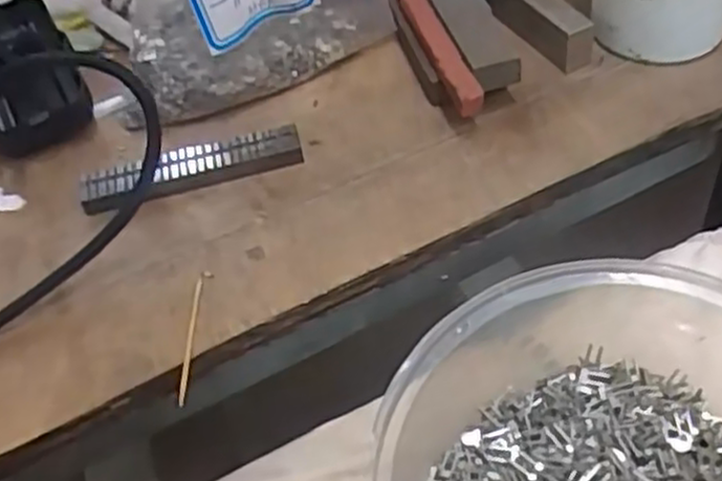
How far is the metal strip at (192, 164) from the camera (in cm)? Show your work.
Edges: (81, 195), (300, 139)
True size ≈ 10.3 cm
Size in pixels = sqrt((300 - 81)^2 + (195 - 139)^2) = 226 px
Focal length ≈ 800 px
Distance from the camera = focal length * true size / size in pixels = 800 * 10.3 / 226 = 36.5 cm
